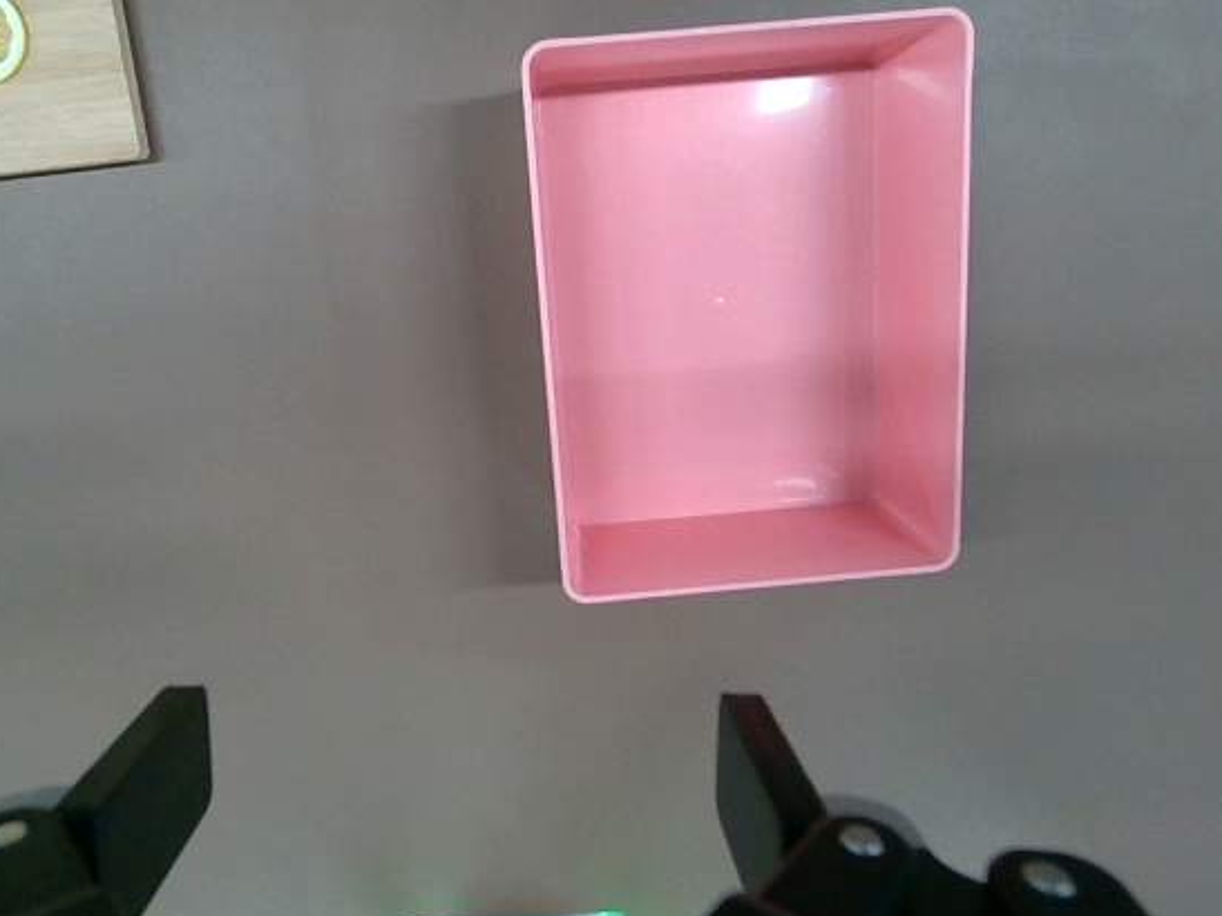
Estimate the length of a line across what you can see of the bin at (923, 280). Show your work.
Actual size ≈ 25.6 cm
Edges: (540, 324), (966, 290)
Apparent size = √((966 - 540)² + (324 - 290)²) = 427 px
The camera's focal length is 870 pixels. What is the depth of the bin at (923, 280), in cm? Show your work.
Depth = focal length · actual size / apparent size = 870 · 25.6 / 427 = 52.2 cm
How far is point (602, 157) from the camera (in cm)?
56.2
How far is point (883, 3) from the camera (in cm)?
54.3
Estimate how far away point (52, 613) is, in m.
0.624
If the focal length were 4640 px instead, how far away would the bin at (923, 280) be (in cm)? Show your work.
Depth = focal length · actual size / apparent size = 4640 · 25.6 / 427 = 278.2 cm
